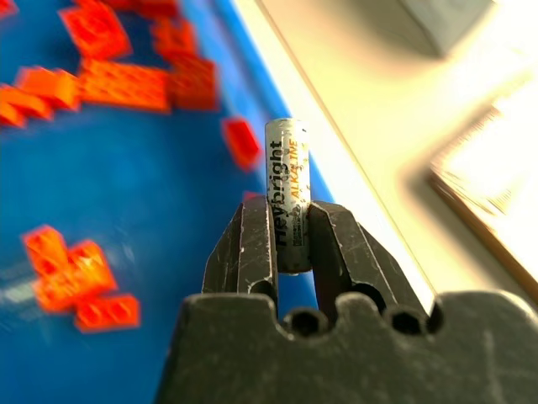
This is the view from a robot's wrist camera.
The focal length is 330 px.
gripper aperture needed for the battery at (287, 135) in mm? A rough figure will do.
14 millimeters
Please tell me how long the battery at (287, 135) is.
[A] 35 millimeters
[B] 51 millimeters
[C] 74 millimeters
B
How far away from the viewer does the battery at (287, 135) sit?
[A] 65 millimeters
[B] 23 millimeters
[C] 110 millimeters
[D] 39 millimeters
C
